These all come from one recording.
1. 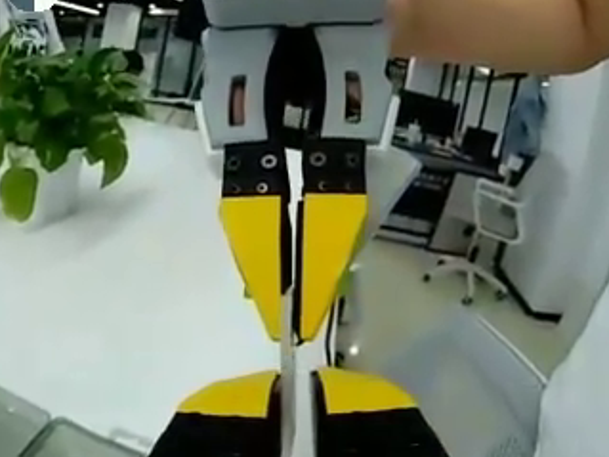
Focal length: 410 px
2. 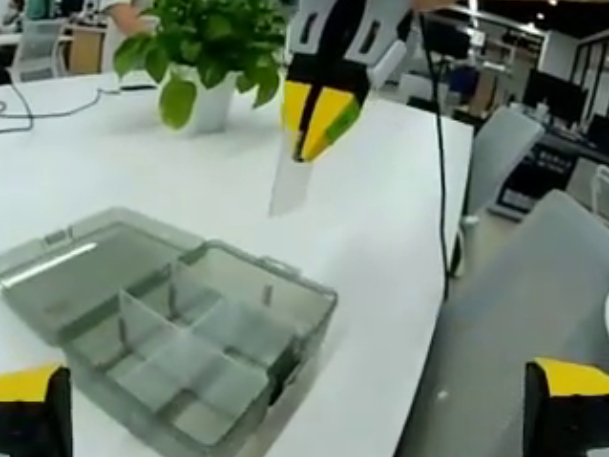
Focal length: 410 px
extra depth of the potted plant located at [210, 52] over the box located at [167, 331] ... 42.9 cm
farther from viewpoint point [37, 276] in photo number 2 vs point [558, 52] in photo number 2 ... point [558, 52] in photo number 2
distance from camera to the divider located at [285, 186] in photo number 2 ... 25.8 cm
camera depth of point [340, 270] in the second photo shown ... 41.6 cm
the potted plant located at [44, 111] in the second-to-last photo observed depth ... 49.9 cm
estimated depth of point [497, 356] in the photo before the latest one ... 24.0 cm
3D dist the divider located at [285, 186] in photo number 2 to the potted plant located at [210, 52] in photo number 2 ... 51.1 cm
